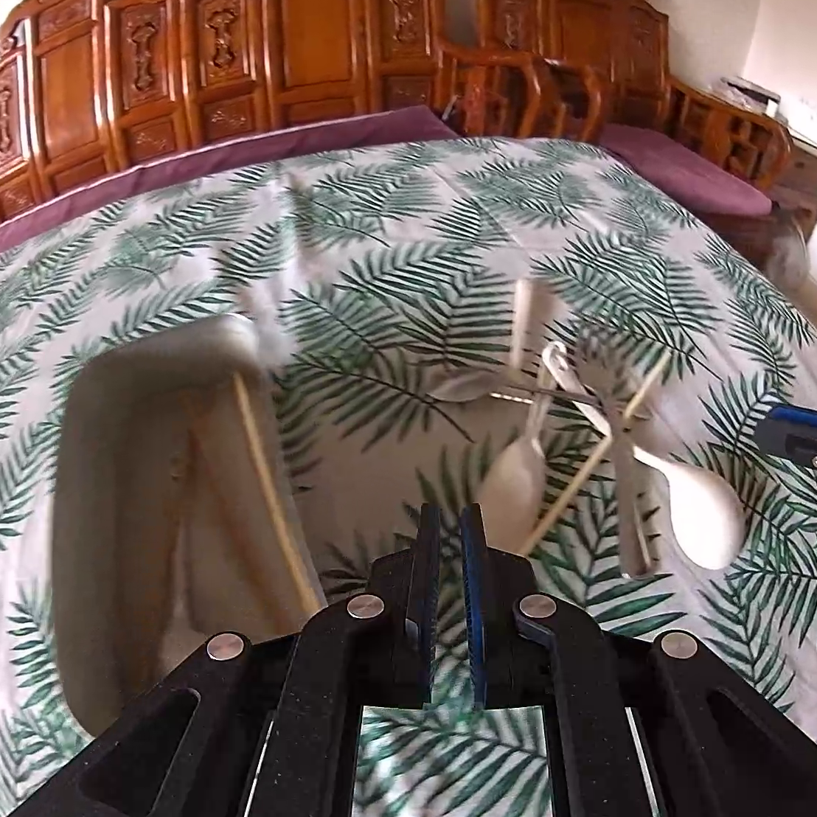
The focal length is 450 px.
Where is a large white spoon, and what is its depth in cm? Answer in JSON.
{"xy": [703, 503], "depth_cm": 21.1}
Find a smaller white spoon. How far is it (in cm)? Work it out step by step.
Location: (511, 490)
Edges: (493, 463), (546, 479)
Size in pixels = sqrt((546 - 493)**2 + (479 - 463)**2) = 55 px
Real size ~ 2.8 cm
Depth = focal length * real size / size in pixels = 450 * 2.8 / 55 = 22.9 cm
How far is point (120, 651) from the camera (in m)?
0.150
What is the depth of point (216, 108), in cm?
86.7
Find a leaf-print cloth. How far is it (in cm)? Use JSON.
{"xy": [372, 268], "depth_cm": 35.6}
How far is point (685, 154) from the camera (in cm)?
104.2
